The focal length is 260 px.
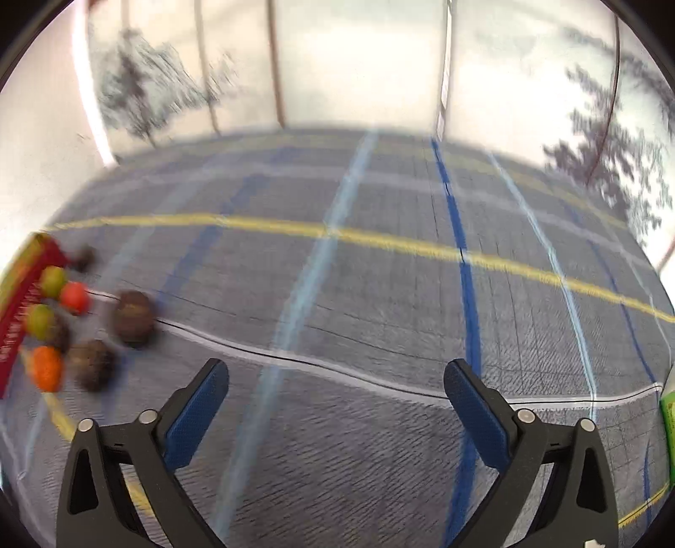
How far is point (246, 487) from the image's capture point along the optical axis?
8.8 centimetres

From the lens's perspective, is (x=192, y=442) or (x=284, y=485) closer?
(x=192, y=442)

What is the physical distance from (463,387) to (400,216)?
0.160 metres

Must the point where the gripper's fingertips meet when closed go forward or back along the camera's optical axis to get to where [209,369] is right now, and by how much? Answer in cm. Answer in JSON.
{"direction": "back", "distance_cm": 3.6}

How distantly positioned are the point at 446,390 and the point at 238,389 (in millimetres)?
103

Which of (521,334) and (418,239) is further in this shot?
(418,239)

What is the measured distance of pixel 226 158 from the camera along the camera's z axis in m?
0.333

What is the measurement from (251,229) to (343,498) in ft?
0.657

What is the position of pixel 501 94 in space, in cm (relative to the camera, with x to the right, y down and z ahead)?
(44.1, -51.3, 43.7)

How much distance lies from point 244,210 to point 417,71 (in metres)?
0.654

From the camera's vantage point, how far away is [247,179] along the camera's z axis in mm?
273

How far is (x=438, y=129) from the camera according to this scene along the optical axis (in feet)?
1.995

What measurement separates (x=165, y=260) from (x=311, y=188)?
15.6cm

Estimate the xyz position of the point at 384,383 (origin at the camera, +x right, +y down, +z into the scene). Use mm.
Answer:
(25, 48, 122)

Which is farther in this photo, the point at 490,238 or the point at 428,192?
the point at 428,192

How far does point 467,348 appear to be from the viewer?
0.431 ft

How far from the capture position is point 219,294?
163mm

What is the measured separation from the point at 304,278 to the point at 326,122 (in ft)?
2.360

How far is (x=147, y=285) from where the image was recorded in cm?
17.0

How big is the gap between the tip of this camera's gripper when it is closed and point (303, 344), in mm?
21

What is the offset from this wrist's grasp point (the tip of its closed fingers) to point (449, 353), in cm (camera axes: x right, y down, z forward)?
(6.2, 0.0, 0.1)

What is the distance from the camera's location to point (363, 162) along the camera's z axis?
293mm

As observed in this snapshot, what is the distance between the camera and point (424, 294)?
0.157 m

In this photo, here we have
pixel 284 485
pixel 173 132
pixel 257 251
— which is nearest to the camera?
pixel 284 485

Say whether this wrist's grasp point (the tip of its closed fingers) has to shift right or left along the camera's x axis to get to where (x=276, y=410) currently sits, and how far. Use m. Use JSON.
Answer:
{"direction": "left", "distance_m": 0.030}

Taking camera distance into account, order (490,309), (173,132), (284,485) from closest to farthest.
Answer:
(284,485), (490,309), (173,132)

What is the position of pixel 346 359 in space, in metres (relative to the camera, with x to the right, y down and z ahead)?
(0.006, 0.038, 0.131)
